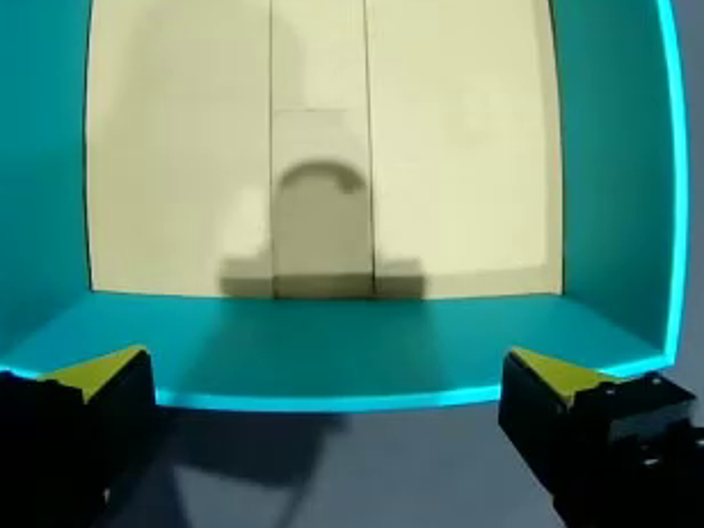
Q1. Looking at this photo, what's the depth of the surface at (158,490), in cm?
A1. 37.3 cm

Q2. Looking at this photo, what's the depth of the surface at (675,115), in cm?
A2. 19.6 cm

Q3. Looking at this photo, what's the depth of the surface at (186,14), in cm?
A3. 29.9 cm

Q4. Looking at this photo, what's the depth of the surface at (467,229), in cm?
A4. 33.6 cm

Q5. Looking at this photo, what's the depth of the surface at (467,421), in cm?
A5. 36.9 cm

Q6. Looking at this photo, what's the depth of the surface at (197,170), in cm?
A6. 32.1 cm

